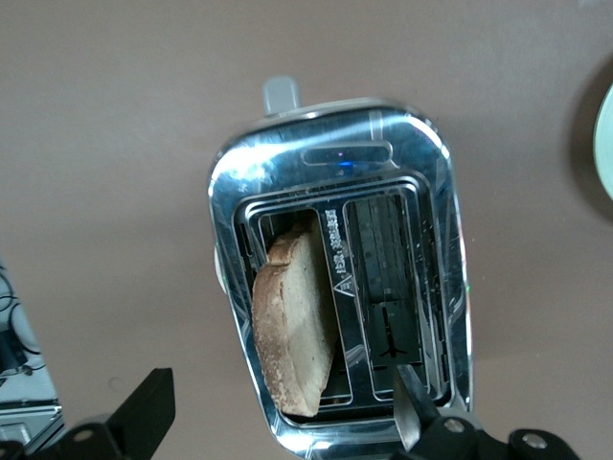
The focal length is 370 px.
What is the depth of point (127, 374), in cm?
48.6
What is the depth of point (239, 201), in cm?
22.2
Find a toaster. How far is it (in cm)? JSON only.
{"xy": [362, 165], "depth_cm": 20.9}
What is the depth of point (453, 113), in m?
0.370
